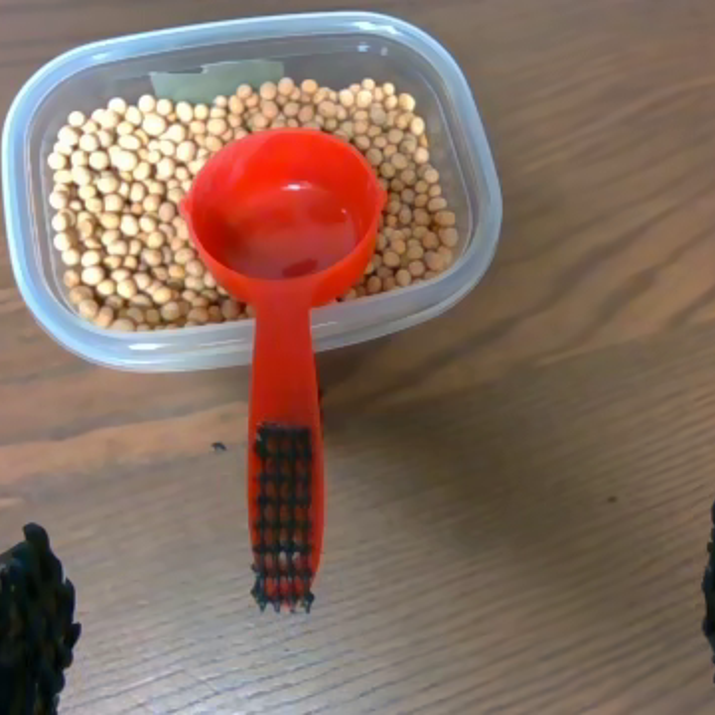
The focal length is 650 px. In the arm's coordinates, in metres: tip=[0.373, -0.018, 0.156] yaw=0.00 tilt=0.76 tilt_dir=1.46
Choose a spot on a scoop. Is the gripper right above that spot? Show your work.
Scoop: pixel (285, 199)
Spot straight below the gripper: (326, 577)
Offset right in the picture ≈ -0.021 m
Offset up in the picture ≈ 0.133 m
Picture right, in the arm's axes = (cos(yaw), sin(yaw)) = (cos(0.00), sin(0.00)) = (1.000, 0.000)
Picture up, in the arm's axes = (-sin(yaw), cos(yaw)) = (0.000, 1.000)
Move = offset right · picture right + offset up · picture up = -0.021 · (1.000, 0.000) + 0.133 · (0.000, 1.000) = (-0.021, 0.133) m
New position = tip + move = (0.373, -0.018) + (-0.021, 0.133) = (0.352, 0.115) m
Length of the move = √((-0.021)² + 0.133²) = 0.135 m
Lined up (within 0.02 m)? 0.135 ≥ 0.02, so no
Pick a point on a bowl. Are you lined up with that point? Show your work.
Bowl: pixel (332, 48)
Spot straight below the gripper: (326, 577)
Offset right in the picture ≈ -0.006 m
Offset up in the picture ≈ 0.185 m
Picture right, in the arm's axes = (cos(yaw), sin(yaw)) = (cos(0.00), sin(0.00)) = (1.000, 0.000)
Picture up, in the arm's axes = (-sin(yaw), cos(yaw)) = (0.000, 1.000)
Move = offset right · picture right + offset up · picture up = -0.006 · (1.000, 0.000) + 0.185 · (0.000, 1.000) = (-0.006, 0.185) m
New position = tip + move = (0.373, -0.018) + (-0.006, 0.185) = (0.367, 0.167) m
Length of the move = √((-0.006)² + 0.185²) = 0.185 m
Lined up (within 0.02 m)? 0.185 ≥ 0.02, so no
